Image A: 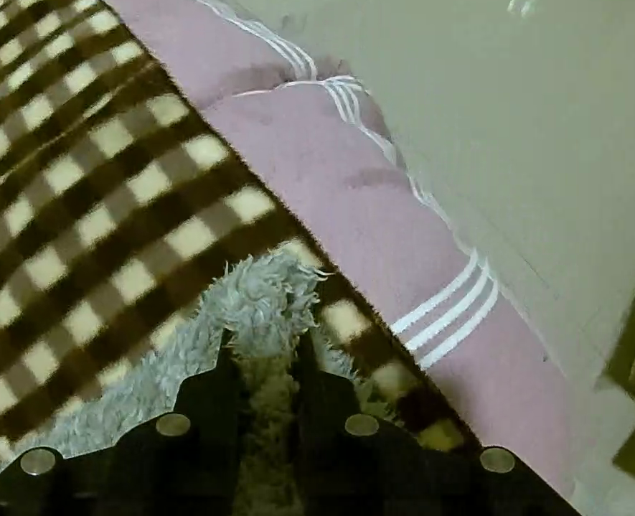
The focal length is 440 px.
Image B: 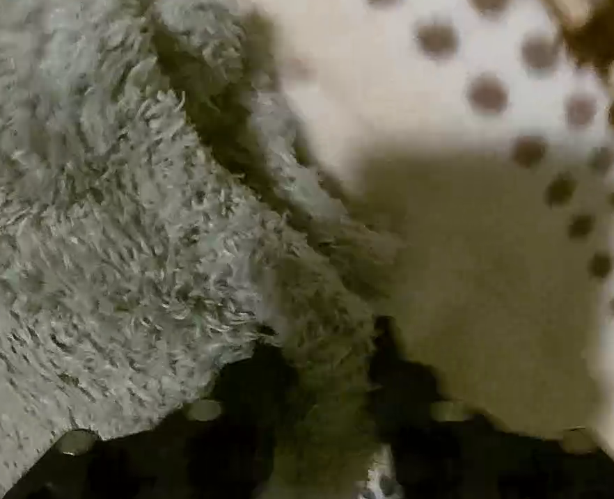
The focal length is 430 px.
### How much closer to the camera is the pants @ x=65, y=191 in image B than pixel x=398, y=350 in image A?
10.1 cm

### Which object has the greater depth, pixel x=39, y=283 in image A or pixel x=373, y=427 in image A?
pixel x=39, y=283 in image A

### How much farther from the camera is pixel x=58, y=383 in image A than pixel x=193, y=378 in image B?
7.3 cm

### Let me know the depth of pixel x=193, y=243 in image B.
9.9 cm

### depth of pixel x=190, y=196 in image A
20.8 cm

